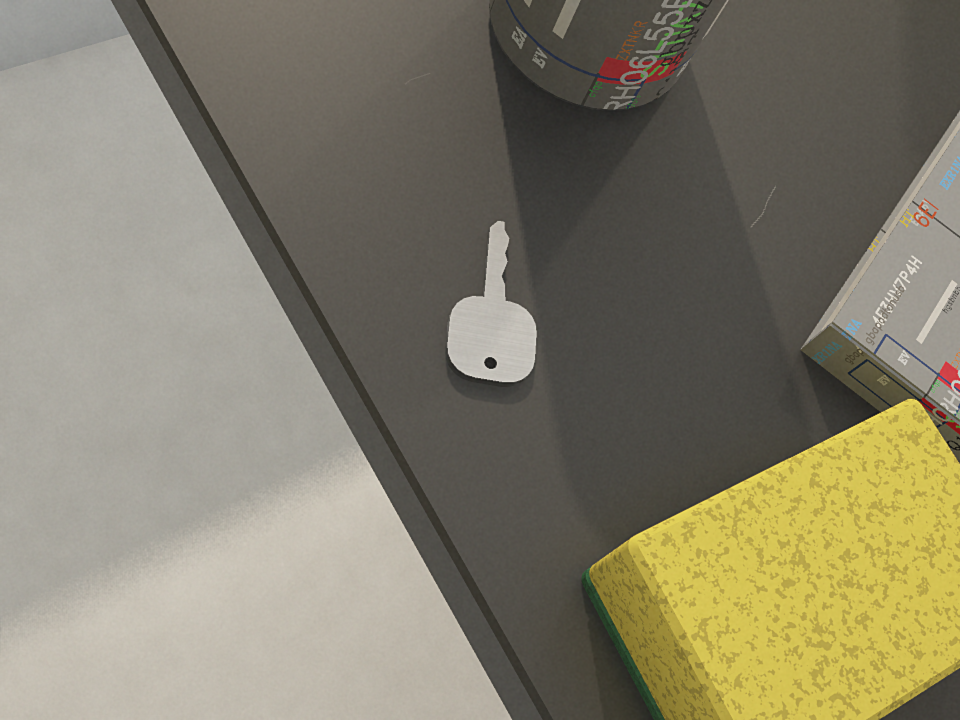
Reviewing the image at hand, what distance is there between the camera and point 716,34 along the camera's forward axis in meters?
0.42

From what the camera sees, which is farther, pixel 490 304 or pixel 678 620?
pixel 490 304

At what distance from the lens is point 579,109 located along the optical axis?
38.7 cm

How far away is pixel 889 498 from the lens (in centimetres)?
30.6

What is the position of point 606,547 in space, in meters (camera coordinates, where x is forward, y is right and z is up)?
(0.325, 0.037, -0.054)

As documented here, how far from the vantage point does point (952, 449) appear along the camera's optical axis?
0.36 meters

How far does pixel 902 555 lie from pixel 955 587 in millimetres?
17

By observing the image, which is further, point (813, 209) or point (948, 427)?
point (813, 209)

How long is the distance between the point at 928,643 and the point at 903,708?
0.150 ft

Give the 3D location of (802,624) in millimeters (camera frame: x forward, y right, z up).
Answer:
(285, 82, -67)

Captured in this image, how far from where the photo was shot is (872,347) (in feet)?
1.15

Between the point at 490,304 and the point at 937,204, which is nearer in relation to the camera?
the point at 490,304

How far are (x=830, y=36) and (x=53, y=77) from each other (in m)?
0.83

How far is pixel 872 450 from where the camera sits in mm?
311

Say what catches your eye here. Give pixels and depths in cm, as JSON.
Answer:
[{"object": "key", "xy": [491, 327], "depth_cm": 34.0}]

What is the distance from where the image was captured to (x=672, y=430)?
34.5cm

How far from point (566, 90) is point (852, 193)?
11.2cm

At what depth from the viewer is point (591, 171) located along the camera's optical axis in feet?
1.24
